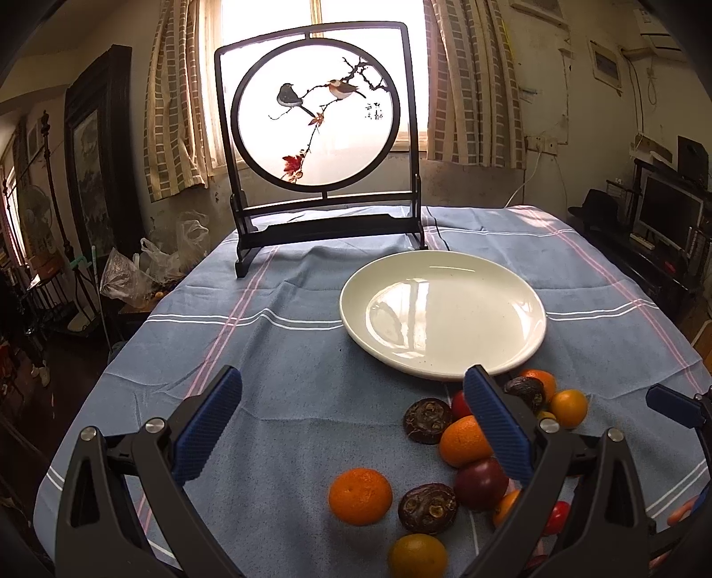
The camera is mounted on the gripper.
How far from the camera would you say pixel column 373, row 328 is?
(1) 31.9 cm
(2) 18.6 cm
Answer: 1
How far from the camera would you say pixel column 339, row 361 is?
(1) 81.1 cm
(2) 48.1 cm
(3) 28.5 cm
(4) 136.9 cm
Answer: 3
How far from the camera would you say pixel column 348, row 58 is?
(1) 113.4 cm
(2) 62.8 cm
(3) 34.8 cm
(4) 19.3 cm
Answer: 3
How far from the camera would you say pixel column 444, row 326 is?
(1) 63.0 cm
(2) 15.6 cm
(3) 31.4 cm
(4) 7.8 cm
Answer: 3
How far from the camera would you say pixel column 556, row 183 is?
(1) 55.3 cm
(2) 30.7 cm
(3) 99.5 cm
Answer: 3
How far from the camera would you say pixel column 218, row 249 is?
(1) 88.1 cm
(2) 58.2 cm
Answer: 2
